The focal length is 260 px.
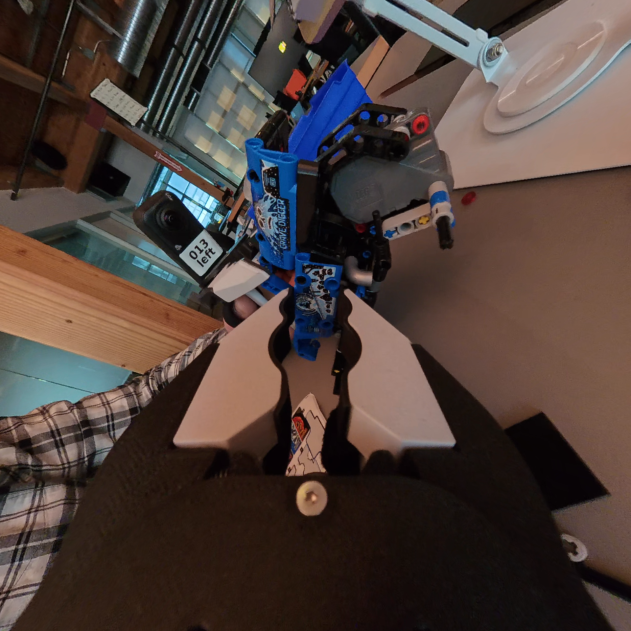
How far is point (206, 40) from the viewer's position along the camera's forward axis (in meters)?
4.693

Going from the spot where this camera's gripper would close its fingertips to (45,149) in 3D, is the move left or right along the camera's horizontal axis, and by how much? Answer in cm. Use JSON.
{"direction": "left", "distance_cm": 375.2}

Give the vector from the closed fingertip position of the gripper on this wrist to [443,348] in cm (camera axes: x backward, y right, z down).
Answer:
(-2.2, 8.4, 3.7)

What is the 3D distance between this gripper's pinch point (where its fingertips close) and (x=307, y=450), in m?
0.163

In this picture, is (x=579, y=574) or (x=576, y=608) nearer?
(x=576, y=608)

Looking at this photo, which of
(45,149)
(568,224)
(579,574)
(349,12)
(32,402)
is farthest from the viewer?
(45,149)

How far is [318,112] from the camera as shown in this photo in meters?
0.414

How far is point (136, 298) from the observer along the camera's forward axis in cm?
73.8

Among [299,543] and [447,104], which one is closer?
[299,543]

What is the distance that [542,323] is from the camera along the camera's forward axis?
13.5cm

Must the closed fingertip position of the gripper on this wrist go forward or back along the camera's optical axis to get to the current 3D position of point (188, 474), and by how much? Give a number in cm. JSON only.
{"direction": "back", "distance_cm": 9.6}

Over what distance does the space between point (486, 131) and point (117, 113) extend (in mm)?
2923

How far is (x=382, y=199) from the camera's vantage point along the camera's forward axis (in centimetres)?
12.1

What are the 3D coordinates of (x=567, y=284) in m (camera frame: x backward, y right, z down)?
(-0.134, 0.127, -0.016)

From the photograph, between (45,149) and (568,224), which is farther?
(45,149)

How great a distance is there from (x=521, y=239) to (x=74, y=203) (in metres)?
5.419

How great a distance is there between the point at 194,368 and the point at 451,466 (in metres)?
0.074

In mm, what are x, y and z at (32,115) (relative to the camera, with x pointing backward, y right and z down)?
(-3314, -3540, -2503)

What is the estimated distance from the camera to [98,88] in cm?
205.5

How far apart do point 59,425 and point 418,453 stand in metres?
0.498

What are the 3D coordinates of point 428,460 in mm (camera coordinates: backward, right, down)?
(-60, 25, 33)

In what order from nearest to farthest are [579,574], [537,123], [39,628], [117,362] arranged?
[39,628]
[579,574]
[537,123]
[117,362]

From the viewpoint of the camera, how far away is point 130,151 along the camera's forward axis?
15.528 ft

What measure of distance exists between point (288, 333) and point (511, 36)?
1.217 feet

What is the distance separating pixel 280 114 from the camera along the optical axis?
0.120m

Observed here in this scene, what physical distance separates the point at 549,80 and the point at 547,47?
4.2 centimetres

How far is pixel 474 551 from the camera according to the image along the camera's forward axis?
43 millimetres
